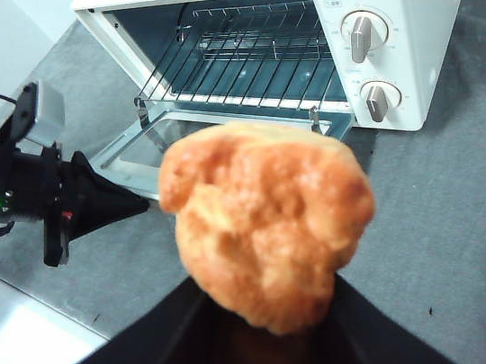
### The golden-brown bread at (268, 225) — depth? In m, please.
0.084 m

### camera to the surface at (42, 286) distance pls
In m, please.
0.532 m

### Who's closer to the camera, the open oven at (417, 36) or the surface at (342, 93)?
The open oven at (417, 36)

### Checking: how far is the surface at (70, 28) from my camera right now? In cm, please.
94.5 cm

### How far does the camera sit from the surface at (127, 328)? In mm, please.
83 mm

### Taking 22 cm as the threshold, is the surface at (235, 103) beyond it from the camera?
Yes

